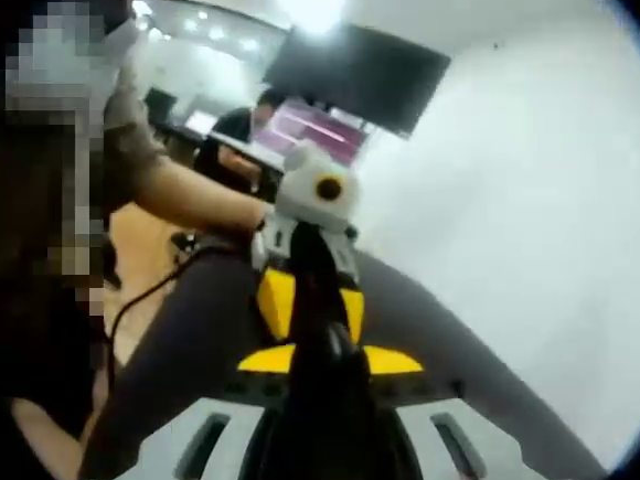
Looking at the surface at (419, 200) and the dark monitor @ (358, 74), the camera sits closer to the dark monitor @ (358, 74).
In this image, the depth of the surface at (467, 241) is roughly 70.6 centimeters.
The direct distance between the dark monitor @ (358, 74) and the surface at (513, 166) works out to 63.5 centimeters.
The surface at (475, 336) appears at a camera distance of 49.4 centimeters.
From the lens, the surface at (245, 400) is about 6.0 centimeters away.
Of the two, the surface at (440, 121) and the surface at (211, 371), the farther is the surface at (440, 121).
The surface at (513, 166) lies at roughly 59.0 centimeters from the camera.
